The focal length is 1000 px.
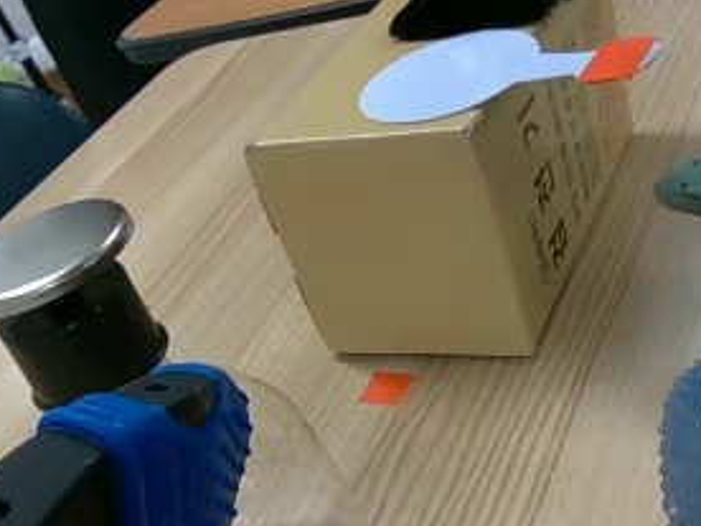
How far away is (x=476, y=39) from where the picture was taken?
400 millimetres

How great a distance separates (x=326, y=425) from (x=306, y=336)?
67 millimetres

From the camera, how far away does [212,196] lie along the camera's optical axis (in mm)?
633

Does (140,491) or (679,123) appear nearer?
(140,491)

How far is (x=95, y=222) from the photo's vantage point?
0.26 m

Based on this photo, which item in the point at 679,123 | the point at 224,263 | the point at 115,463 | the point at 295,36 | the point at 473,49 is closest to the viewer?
the point at 115,463

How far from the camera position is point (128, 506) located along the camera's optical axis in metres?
0.11

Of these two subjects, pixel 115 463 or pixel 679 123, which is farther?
pixel 679 123

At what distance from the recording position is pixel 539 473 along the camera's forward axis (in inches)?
13.53

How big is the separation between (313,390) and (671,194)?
6.68 inches

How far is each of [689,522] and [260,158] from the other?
0.28 meters

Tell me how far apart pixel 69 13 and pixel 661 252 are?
44.21 inches

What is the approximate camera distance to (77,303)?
0.25 m

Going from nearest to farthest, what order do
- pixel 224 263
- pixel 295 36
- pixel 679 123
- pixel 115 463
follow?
pixel 115 463, pixel 679 123, pixel 224 263, pixel 295 36

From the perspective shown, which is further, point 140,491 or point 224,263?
point 224,263

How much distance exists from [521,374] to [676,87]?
22.4 cm

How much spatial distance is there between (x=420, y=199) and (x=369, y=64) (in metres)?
0.08

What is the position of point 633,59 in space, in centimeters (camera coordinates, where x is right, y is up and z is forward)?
(9.2, 6.6, 33.0)

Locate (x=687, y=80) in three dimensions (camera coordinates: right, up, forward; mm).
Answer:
(179, 96, 538)

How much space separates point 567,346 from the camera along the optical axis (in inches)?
15.54

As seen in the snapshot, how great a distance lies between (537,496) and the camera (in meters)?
0.34

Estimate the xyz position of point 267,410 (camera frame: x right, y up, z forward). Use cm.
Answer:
(-2.5, -4.5, 30.0)

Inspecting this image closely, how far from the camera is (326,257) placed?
0.41 meters
